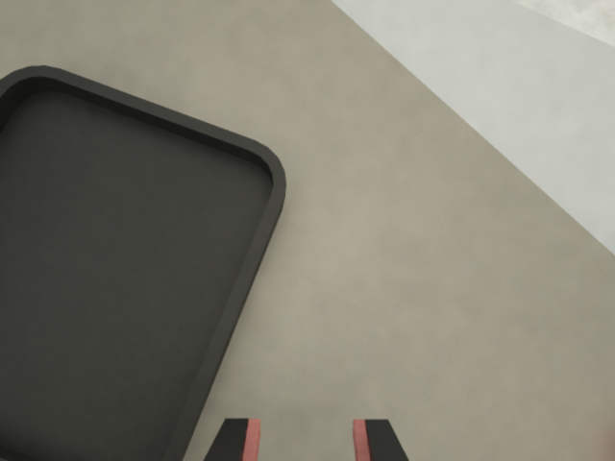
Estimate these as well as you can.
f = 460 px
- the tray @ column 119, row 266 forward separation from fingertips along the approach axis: 0.077 m
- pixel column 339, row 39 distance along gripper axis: 0.150 m
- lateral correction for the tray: left
